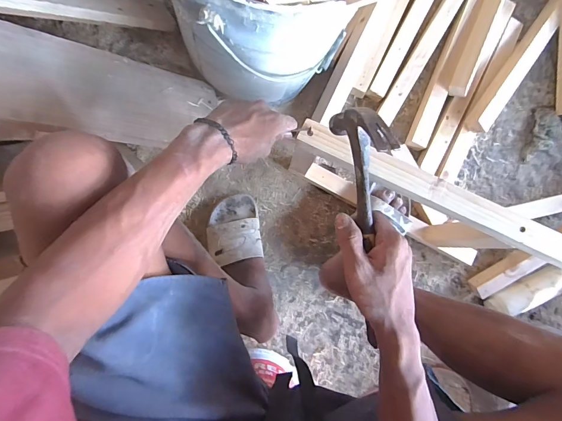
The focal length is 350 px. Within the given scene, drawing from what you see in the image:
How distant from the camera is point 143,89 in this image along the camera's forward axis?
59.2cm

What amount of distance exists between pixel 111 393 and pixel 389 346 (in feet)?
0.936

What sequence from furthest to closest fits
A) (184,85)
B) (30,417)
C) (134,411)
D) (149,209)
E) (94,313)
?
1. (184,85)
2. (134,411)
3. (149,209)
4. (94,313)
5. (30,417)

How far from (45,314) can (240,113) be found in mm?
269

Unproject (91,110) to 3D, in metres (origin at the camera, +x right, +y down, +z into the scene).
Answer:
(-0.274, -0.146, 0.527)

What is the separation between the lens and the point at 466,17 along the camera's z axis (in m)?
0.740

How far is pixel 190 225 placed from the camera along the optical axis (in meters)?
0.714

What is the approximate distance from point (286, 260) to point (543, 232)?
44.1cm

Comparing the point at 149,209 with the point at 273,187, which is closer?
the point at 149,209

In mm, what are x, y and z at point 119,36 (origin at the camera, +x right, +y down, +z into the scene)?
(-319, -346, 717)

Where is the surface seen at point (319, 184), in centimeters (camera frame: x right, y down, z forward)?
(7.7, -5.3, 70.1)

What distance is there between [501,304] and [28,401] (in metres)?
0.801

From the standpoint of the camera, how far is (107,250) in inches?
12.00

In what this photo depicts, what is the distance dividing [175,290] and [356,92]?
56.0 cm

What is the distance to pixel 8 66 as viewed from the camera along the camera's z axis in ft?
1.543

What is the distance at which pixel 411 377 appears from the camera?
330 millimetres

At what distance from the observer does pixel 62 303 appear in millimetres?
277

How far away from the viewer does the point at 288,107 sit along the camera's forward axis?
0.746 m

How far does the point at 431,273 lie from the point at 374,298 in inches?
19.32

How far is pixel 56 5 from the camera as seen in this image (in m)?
0.538

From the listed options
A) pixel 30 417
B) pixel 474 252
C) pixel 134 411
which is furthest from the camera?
pixel 474 252

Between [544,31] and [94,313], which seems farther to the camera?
[544,31]

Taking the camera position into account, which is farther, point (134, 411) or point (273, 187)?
point (273, 187)
